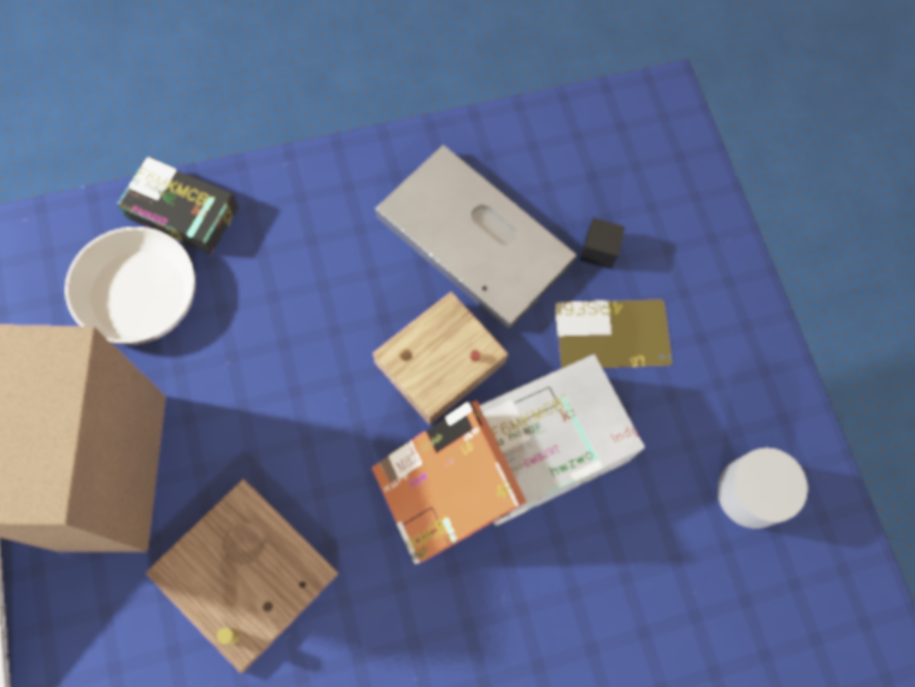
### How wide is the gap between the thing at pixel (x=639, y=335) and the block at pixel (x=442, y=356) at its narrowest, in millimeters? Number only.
43

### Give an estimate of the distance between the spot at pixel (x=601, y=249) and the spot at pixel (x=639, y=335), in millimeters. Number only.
73

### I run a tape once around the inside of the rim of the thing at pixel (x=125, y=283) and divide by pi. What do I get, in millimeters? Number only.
88

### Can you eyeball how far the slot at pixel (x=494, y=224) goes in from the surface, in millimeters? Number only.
6

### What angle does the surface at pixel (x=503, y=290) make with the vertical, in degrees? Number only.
90

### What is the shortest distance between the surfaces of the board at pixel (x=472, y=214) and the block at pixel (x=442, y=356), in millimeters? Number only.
14

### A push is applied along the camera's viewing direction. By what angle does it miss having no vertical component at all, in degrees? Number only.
71

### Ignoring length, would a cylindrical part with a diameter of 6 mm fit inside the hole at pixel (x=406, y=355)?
yes

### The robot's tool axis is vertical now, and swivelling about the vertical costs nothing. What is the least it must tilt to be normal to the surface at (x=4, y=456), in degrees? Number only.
0

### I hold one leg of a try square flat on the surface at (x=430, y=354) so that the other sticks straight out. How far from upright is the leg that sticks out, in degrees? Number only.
0

